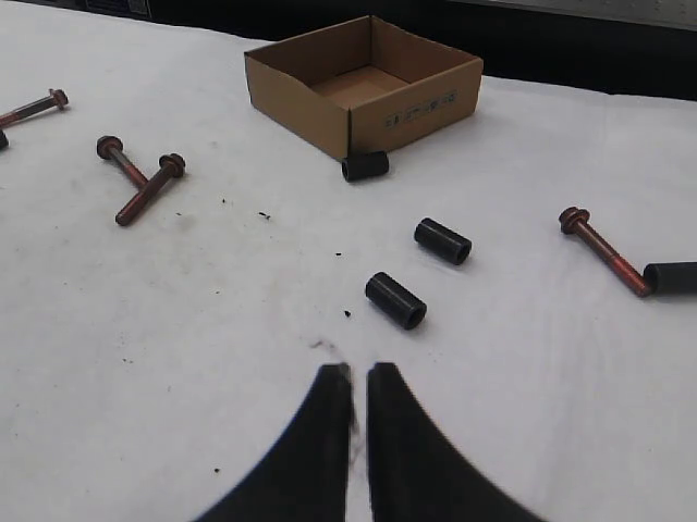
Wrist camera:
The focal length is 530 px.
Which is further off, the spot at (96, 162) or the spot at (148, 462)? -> The spot at (96, 162)
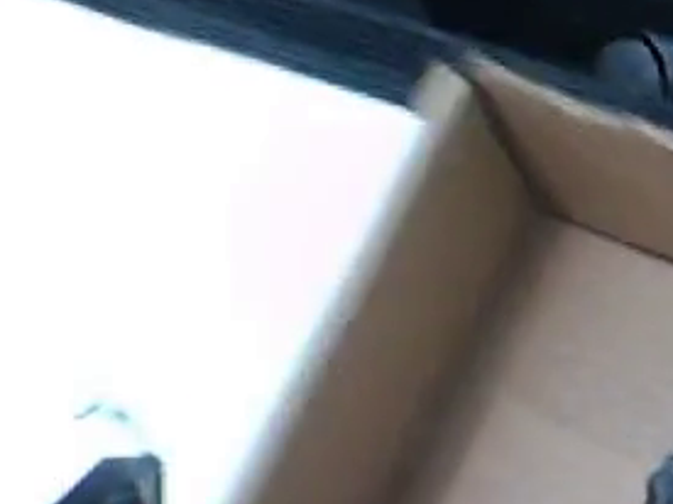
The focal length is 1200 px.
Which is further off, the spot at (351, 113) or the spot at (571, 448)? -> The spot at (351, 113)
